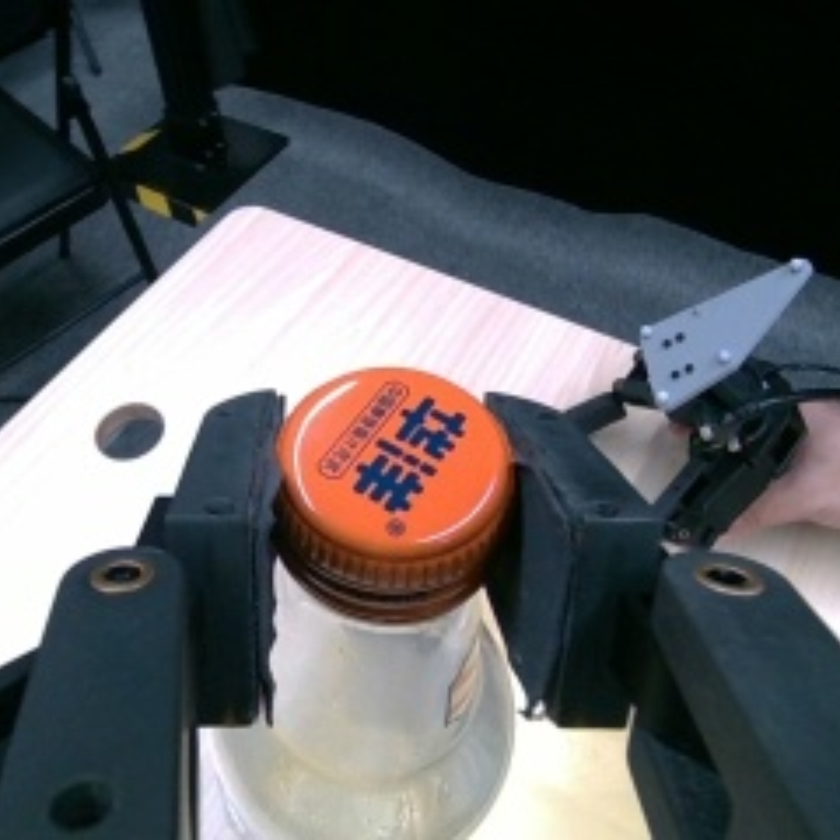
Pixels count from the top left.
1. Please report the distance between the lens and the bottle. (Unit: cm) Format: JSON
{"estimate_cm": 10.3}
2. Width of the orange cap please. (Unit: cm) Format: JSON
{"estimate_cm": 2.6}
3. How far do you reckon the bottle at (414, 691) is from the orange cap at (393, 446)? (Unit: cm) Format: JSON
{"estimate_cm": 3.6}
